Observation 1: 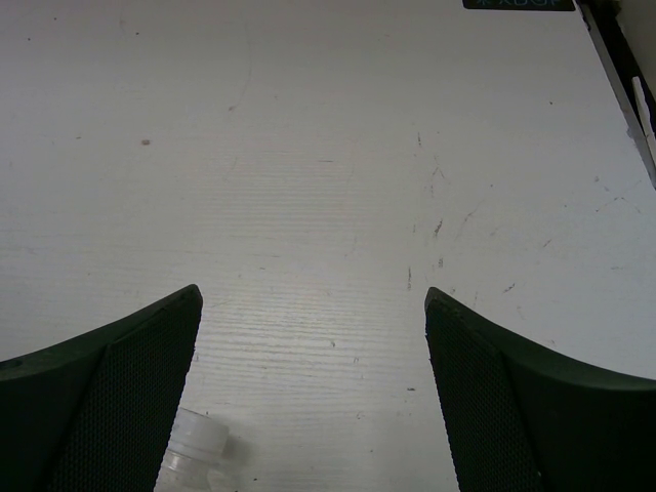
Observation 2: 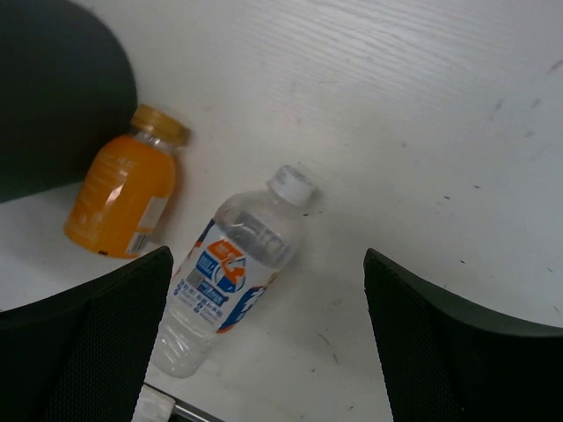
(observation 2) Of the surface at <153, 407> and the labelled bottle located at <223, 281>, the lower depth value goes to the labelled bottle located at <223, 281>.
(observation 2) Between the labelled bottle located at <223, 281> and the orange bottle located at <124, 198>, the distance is 4 inches.
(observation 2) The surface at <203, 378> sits 14 inches from the camera.
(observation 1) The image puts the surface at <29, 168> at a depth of 12 inches.
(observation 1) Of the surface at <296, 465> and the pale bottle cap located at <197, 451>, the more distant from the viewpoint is the surface at <296, 465>.
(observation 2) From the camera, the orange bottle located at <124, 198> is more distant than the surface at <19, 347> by 7 inches.
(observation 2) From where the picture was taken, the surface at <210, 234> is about 10 inches away.
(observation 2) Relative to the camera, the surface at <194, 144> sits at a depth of 12 inches.
